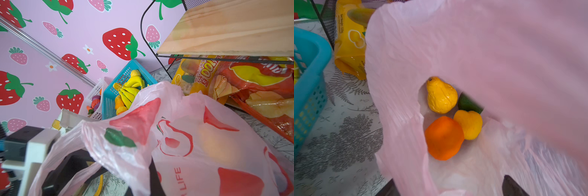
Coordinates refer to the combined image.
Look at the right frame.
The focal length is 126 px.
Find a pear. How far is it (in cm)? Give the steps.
Pixel: (441, 96)
Endpoints: (427, 96), (457, 94)
Size in pixels = sqrt((457 - 427)**2 + (96 - 94)**2) = 30 px
Physical size ~ 6.0 cm
Distance = focal length * physical size / size in pixels = 126 * 6.0 / 30 = 25.2 cm
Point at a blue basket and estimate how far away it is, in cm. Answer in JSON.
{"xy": [307, 42], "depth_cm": 17.0}
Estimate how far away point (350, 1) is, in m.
0.245
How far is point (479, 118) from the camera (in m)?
0.257
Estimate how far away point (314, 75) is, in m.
0.151
